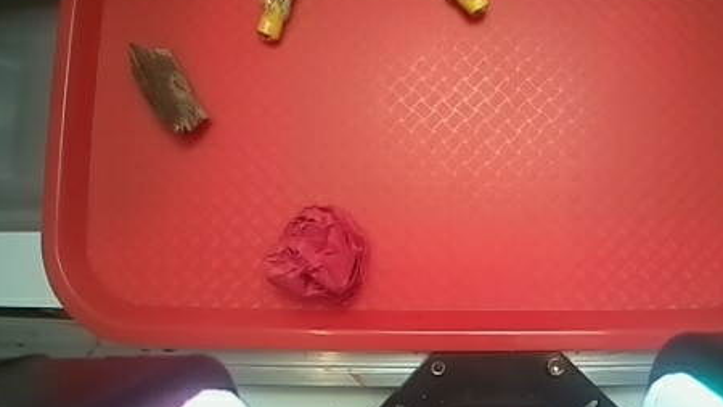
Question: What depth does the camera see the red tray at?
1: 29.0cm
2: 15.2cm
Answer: 1

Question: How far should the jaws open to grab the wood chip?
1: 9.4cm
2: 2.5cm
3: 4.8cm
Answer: 2

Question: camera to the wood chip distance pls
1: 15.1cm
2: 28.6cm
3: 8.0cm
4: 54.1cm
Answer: 2

